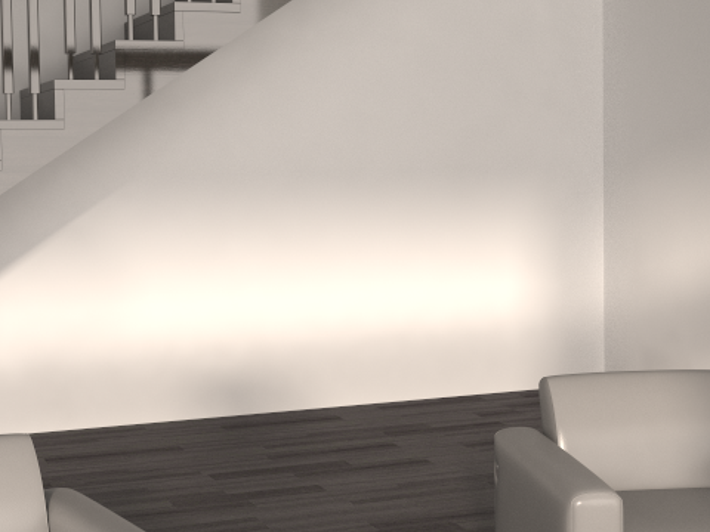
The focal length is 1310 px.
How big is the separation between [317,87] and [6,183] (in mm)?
2146

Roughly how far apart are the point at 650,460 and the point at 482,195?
3.66m

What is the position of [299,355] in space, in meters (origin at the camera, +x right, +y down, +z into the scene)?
(-0.31, 0.49, 7.28)

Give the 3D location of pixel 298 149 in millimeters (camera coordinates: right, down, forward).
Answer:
(-314, -639, 7184)

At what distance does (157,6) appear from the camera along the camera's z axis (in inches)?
229

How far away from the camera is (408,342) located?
754 cm

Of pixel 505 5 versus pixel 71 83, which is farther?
pixel 505 5

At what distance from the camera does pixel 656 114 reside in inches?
293

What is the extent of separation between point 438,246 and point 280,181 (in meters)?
1.04

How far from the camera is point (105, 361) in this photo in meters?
6.85

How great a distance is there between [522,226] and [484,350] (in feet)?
2.51

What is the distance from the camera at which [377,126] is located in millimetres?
7359

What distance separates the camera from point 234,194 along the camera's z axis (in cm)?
706

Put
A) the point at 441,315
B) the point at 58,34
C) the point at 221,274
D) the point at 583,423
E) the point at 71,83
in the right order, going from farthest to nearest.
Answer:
the point at 441,315
the point at 221,274
the point at 58,34
the point at 71,83
the point at 583,423

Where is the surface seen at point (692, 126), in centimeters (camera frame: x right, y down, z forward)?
(182, -76, 715)

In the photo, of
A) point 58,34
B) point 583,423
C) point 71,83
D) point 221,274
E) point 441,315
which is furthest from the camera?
point 441,315

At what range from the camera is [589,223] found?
7943 mm

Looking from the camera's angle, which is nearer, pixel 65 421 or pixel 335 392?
pixel 65 421

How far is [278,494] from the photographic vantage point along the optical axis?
5.53 meters

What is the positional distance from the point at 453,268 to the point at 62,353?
229 centimetres

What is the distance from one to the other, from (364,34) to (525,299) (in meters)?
1.84

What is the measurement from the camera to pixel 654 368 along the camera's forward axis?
759 centimetres

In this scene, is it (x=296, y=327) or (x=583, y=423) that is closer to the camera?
(x=583, y=423)
